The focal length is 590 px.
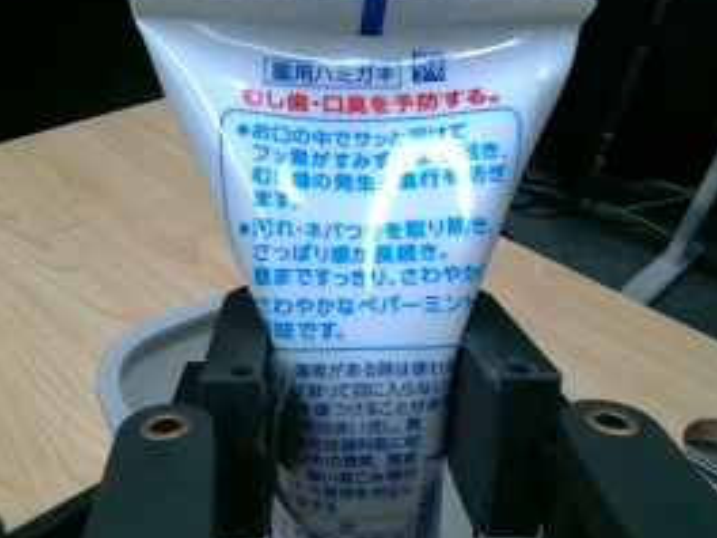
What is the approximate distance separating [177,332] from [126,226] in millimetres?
261

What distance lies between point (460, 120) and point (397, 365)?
1.29 inches

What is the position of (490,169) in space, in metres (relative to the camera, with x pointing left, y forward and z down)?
(-0.016, 0.077, -0.012)

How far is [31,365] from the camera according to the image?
0.960ft

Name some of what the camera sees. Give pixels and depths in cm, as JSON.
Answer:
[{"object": "tube", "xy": [362, 164], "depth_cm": 7.5}]

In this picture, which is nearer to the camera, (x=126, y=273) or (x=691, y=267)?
(x=126, y=273)

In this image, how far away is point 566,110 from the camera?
77.63 inches

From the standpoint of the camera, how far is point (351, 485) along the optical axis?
83 mm

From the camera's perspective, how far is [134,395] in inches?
6.12

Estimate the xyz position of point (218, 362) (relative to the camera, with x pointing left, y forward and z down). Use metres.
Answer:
(0.018, 0.073, 0.012)

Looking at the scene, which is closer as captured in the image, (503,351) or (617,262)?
(503,351)

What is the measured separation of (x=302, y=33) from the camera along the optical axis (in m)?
0.072

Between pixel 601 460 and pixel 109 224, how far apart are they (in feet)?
1.307

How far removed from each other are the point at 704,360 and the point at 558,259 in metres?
1.391

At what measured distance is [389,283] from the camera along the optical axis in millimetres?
78

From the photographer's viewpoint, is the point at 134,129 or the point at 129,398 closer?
the point at 129,398

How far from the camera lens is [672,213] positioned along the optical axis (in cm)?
190.0

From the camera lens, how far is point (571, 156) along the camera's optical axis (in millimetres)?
2009
